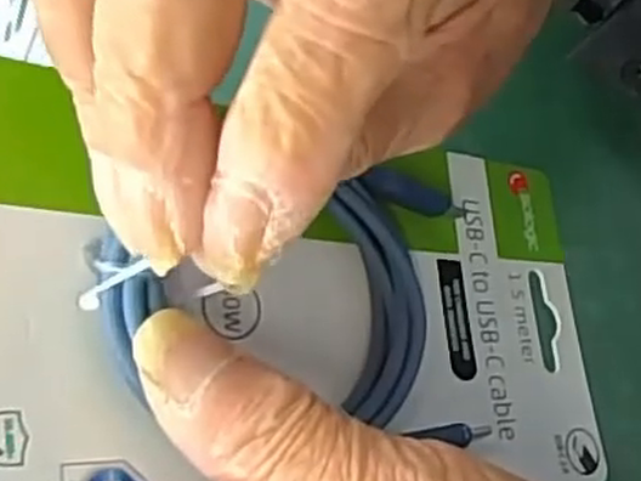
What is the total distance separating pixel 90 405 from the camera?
0.601ft

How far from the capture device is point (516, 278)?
0.868 feet

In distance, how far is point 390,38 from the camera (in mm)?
133

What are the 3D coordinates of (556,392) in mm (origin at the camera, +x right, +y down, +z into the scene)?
(70, 45, 258)

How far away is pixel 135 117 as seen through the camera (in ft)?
0.464

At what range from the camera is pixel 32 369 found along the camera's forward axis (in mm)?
179

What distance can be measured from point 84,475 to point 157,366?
0.024 meters

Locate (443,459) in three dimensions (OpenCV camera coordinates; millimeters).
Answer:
(23, 41, 167)

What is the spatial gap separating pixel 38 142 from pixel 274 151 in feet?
0.252

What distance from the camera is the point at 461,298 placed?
0.824 ft

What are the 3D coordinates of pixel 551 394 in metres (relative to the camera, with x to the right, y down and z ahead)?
(0.068, 0.045, 0.257)

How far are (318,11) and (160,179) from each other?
0.036 meters

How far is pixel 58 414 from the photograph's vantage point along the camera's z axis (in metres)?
0.178

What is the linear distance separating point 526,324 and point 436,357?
0.037 m

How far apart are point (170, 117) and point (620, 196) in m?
0.206

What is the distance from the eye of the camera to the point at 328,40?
13.2cm

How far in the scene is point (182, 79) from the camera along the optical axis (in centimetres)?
14.0
